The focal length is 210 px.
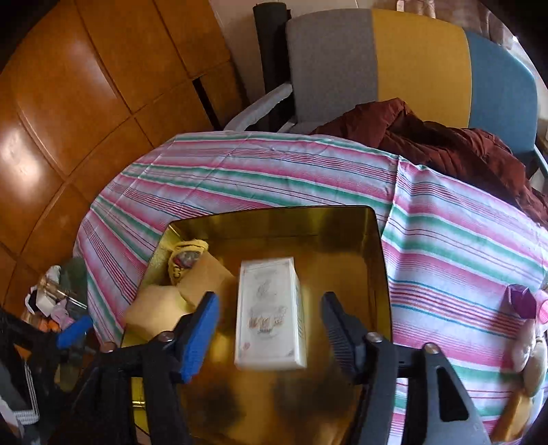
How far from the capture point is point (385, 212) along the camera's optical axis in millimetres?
252

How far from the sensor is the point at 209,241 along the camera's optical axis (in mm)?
303

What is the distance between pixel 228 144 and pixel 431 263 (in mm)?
484

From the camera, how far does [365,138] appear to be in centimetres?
39.1

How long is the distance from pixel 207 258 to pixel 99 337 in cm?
29.4

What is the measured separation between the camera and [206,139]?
547 millimetres

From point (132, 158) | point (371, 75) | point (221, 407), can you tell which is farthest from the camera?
point (132, 158)

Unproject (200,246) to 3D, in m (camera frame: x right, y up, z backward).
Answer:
(-0.088, -0.010, -0.260)

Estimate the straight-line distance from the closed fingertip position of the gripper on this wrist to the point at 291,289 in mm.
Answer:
52

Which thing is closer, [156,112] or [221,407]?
[221,407]

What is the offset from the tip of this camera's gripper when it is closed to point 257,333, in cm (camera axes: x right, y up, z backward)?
(-1.1, -4.1, -3.2)

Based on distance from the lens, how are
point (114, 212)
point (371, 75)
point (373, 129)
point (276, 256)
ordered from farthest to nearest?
point (371, 75) > point (114, 212) > point (373, 129) > point (276, 256)

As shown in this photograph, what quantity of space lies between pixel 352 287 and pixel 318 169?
0.683 feet

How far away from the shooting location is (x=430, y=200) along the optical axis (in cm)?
24.1

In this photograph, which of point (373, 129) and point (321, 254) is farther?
point (373, 129)

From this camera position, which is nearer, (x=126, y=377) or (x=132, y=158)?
(x=126, y=377)

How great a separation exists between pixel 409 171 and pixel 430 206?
8.7cm

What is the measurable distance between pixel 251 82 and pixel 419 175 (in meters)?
1.26

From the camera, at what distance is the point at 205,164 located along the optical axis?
45.5 centimetres

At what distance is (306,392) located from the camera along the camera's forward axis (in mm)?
162

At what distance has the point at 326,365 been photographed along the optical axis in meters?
0.17

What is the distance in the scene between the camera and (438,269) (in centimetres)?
18.9

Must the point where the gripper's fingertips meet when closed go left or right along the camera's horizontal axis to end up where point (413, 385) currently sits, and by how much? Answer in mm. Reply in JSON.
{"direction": "right", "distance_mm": 58}

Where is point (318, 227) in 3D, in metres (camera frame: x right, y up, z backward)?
(0.059, 0.014, -0.246)

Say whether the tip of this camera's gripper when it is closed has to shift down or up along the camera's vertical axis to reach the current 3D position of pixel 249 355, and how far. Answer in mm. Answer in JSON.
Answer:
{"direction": "down", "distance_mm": 57}

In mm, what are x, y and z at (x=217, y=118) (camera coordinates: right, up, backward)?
(-297, 696, -1039)

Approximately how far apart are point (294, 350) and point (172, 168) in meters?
0.54
